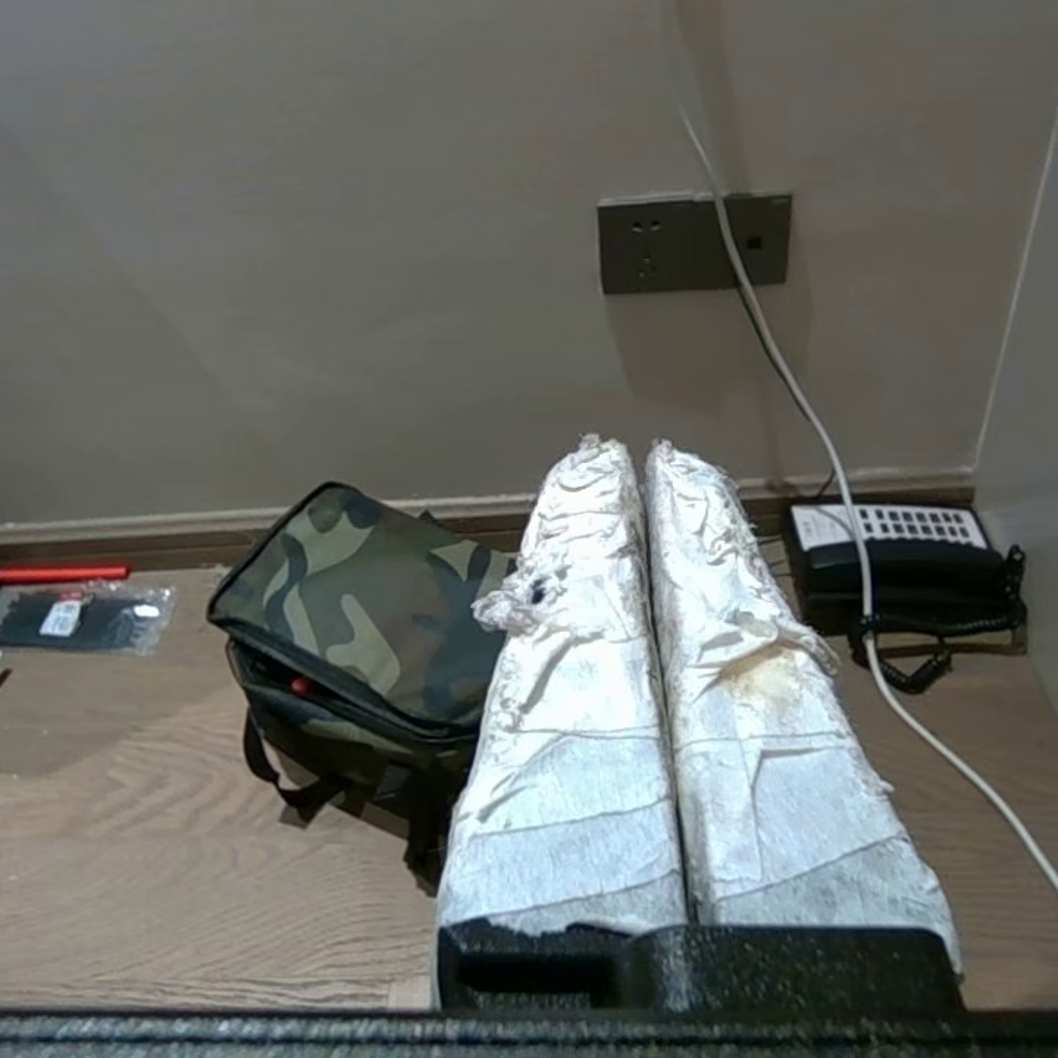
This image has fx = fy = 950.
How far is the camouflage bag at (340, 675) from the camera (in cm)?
89.0
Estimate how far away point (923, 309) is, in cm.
92.9
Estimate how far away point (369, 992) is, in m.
0.750
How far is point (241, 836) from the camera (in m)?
0.865
